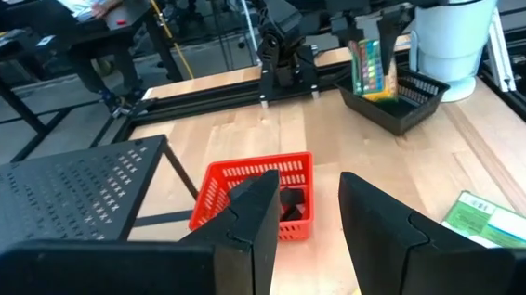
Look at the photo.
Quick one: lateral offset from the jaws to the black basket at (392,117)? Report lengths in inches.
Right by 6.2 in
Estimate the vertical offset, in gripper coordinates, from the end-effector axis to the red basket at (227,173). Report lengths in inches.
Down by 6.0 in
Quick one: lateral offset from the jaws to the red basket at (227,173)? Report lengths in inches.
Left by 3.4 in
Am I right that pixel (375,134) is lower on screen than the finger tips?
No
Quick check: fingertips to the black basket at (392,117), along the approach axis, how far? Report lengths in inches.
About 13.0 in
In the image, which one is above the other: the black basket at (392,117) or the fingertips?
The black basket at (392,117)
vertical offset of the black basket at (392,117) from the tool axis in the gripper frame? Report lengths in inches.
Down by 3.1 in
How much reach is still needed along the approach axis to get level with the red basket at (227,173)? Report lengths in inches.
About 11.5 in
